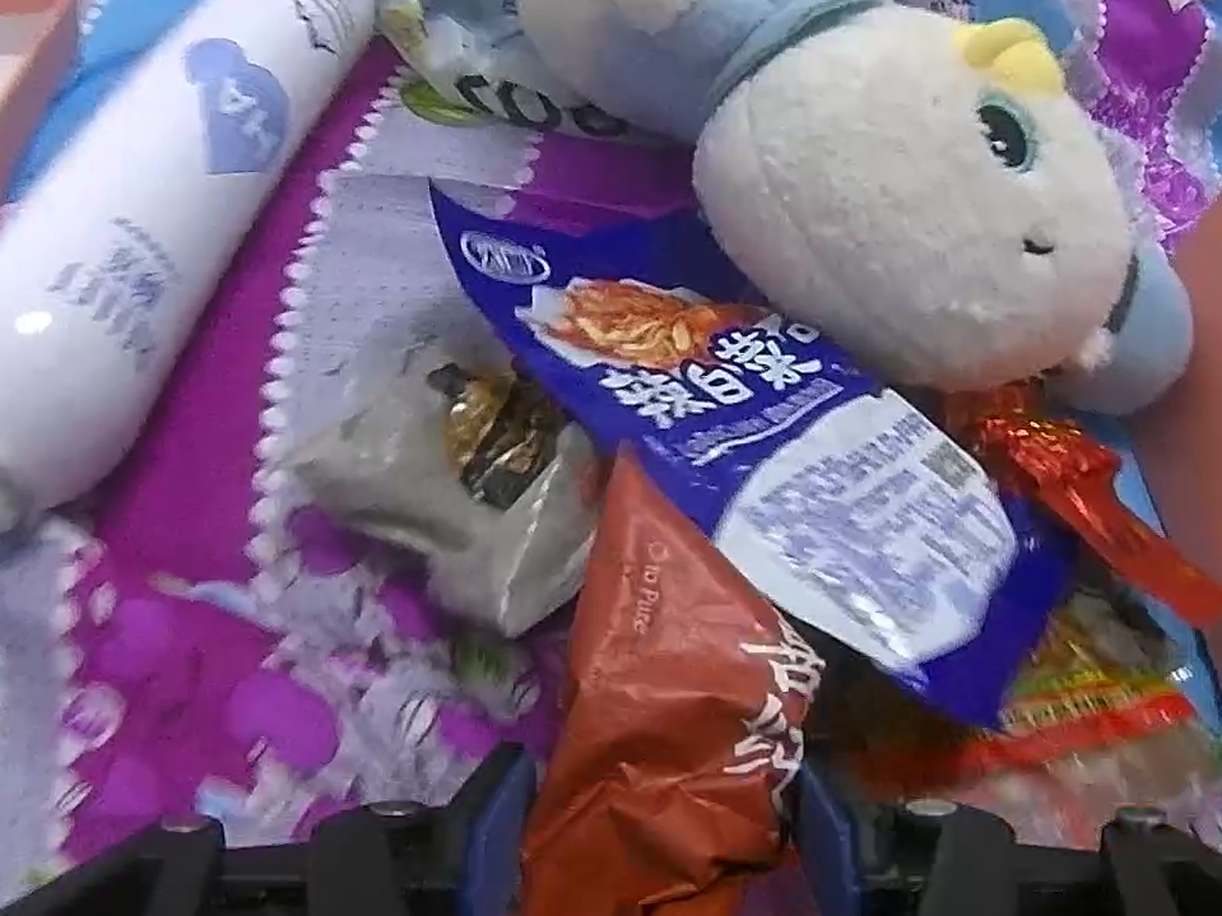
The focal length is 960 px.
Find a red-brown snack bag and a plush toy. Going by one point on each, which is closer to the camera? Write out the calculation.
Red-brown snack bag: pixel (668, 763), depth ≈ 14.1 cm
Plush toy: pixel (872, 164), depth ≈ 23.0 cm
Compare the depths: 14.1 < 23.0
Closer to the camera: red-brown snack bag
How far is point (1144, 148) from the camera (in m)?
0.459
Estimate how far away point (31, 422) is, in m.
0.168
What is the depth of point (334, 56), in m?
0.270
